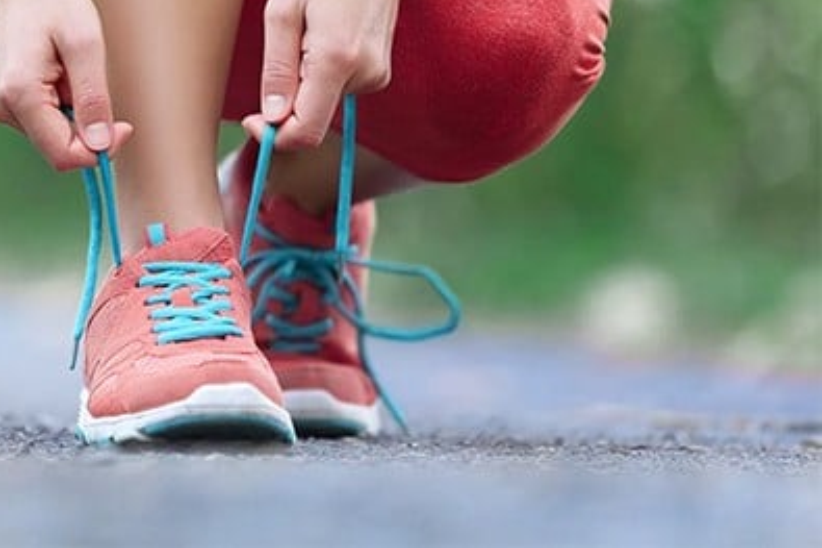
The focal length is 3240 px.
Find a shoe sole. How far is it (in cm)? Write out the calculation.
Location: (194, 419)
Endpoints: (78, 426), (286, 413)
Size in the image = √((286 - 78)² + (426 - 413)²) = 208 px
True size ≈ 8.6 cm
Depth = focal length · true size / size in the image = 3240 · 8.6 / 208 = 134.0 cm
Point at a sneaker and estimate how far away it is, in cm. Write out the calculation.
Location: (306, 305)
Endpoints: (250, 146), (348, 434)
Size in the image = √((348 - 250)² + (434 - 146)²) = 304 px
True size ≈ 16.0 cm
Depth = focal length · true size / size in the image = 3240 · 16.0 / 304 = 170.5 cm
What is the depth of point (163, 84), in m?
1.404
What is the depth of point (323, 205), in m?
1.702
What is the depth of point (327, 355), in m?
1.703
